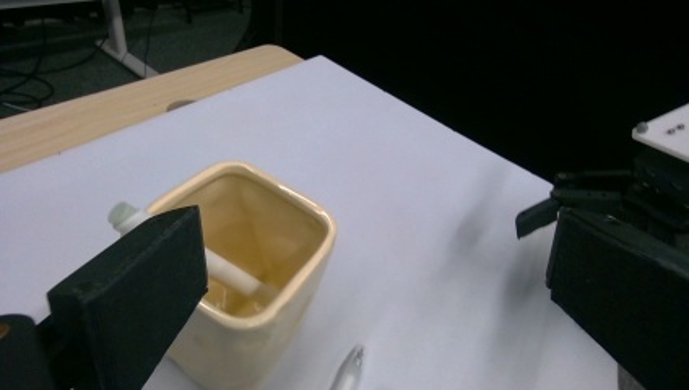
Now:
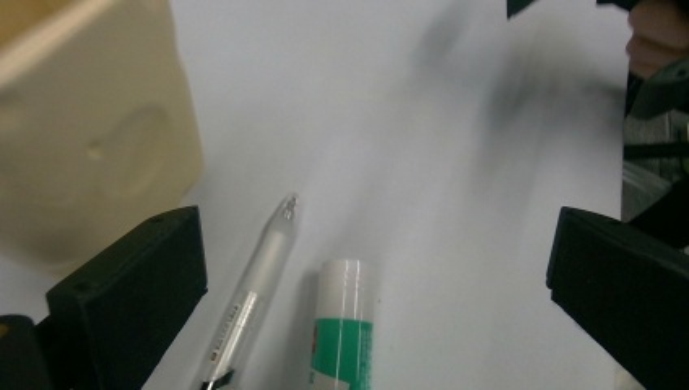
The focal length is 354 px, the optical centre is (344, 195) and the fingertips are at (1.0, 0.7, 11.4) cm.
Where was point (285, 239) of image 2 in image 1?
[355, 381]
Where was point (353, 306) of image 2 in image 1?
out of view
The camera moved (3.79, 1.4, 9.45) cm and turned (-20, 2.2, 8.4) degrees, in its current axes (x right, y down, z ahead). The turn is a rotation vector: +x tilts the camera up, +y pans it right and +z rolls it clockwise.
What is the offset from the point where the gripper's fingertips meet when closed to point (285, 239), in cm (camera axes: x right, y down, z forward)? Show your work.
Match in image 1: (355, 381)
Lens distortion: small
Corrected for the turn = (355, 381) rotated by (20, -2.2, -8.4) degrees = (357, 241)
Disparity in x = 357 − 285 = 72 px
Pixels from centre = 357 − 344 = 13 px
Depth = (focal length × move right − pixels from centre × move ahead) / disparity = (354 × 3.79 − 13 × 9.45) / 72 = (1341.66 − 122.85) / 72 = 1218.81 / 72 = 16.9 cm
Right of the camera = (x − centre x) × depth / focal length = (285 − 344) × 16.9 / 354 = -2.8 cm
Down from the camera = (y − centre y) × depth / focal length = (239 − 195) × 16.9 / 354 = 2.1 cm
From the fingertips = (right, down, depth) − fingertips = (-2.8, 2.1, 16.9) − (1.0, 0.7, 11.4) = (-3.8, 1.4, 5.5) cm
Would the fingertips close on that exact spot? no
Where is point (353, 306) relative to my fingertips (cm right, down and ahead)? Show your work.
Match in image 1: out of view, so can't triangulate
Depth ≈ 14.7 cm
Right of the camera = (x − centre x) × depth / focal length = (353 − 344) × 14.7 / 354 = 0.4 cm
Down from the camera = (y − centre y) × depth / focal length = (306 − 195) × 14.7 / 354 = 4.6 cm
From the fingertips = (right, down, depth) − fingertips = (0.4, 4.6, 14.7) − (1.0, 0.7, 11.4) = (-0.6, 3.9, 3.3) cm
Would the fingertips close on that exact spot? no
